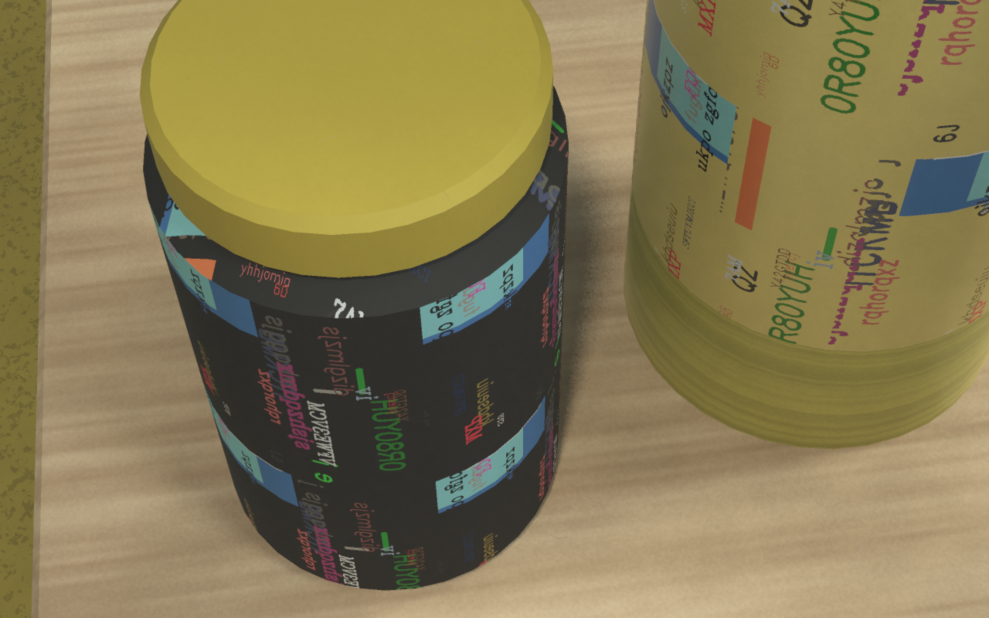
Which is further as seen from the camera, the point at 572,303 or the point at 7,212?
the point at 7,212

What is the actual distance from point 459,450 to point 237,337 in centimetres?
5.0

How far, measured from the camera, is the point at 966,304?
330 millimetres

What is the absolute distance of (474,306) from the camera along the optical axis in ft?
0.881

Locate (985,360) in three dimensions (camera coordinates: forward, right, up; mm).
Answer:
(377, 112, -12)

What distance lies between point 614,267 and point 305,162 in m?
0.156

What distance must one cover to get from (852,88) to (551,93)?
0.051 m

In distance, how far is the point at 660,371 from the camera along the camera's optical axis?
1.241ft

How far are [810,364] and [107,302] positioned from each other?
0.167m

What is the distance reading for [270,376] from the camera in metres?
0.281

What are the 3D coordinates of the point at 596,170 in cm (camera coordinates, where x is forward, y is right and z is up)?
(41.4, 2.5, 3.5)

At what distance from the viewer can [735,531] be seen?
1.170ft

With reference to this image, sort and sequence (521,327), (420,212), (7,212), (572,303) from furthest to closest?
(7,212)
(572,303)
(521,327)
(420,212)

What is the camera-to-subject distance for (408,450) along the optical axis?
0.297 m

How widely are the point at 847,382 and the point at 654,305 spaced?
46 mm

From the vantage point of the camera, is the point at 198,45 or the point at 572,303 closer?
the point at 198,45

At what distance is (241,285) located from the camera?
10.33 inches

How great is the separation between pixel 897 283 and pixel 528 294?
79 millimetres

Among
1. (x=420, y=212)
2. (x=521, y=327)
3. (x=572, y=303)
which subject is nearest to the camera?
(x=420, y=212)

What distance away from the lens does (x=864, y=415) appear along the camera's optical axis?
0.357 m

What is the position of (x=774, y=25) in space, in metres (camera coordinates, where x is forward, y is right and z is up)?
(0.271, 0.046, 0.046)

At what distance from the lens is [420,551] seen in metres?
0.330

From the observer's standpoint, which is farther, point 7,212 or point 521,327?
point 7,212
